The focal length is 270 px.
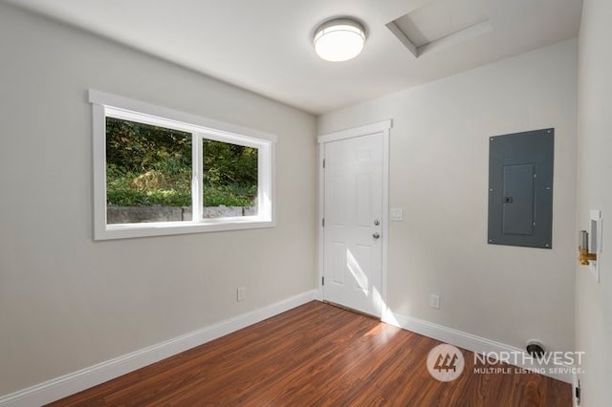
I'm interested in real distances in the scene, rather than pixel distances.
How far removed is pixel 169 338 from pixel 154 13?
2366mm

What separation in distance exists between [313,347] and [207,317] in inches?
39.1

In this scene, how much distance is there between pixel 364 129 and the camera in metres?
3.04

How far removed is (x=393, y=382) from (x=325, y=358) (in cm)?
54

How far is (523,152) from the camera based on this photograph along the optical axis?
2070mm

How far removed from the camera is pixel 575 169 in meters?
1.86

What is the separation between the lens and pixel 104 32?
185 cm

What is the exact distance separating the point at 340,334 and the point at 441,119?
2.22 meters

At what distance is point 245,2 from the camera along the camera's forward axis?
1.57 meters

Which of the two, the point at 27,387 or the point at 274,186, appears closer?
the point at 27,387

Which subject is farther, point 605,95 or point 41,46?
point 41,46

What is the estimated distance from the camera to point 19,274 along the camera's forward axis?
5.37 ft

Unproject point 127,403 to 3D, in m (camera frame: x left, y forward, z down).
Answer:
(1.13, 1.73, 1.27)

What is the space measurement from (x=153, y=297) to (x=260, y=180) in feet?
5.13

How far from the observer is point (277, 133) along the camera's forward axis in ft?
10.2

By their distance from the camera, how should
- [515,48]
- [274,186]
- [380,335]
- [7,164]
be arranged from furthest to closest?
[274,186] > [380,335] > [515,48] > [7,164]

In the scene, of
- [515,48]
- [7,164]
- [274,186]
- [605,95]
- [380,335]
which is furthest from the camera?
[274,186]

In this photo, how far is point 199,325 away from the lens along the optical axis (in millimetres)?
2453

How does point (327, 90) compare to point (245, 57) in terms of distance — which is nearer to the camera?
point (245, 57)

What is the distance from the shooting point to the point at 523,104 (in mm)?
2078

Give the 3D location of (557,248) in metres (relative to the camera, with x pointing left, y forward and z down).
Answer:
(-1.79, 1.95, 0.32)

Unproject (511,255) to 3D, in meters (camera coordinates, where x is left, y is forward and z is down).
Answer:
(-1.60, 2.13, 0.41)

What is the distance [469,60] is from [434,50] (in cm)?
36
